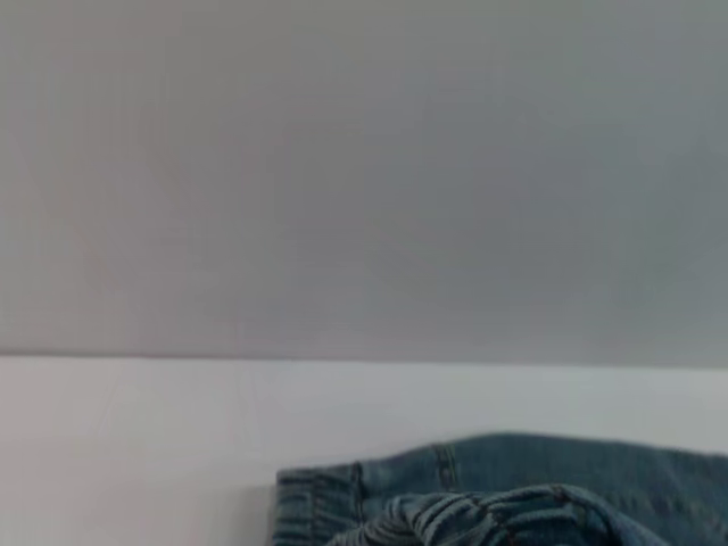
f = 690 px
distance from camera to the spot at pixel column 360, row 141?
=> Close to 35.0cm.
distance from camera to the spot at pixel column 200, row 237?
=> Close to 37.2cm.
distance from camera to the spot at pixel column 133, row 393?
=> Close to 38.6cm.
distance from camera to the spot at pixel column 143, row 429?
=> Close to 36.7cm.
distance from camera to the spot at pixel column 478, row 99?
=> Close to 34.5cm.
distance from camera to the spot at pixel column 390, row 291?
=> Close to 41.2cm.
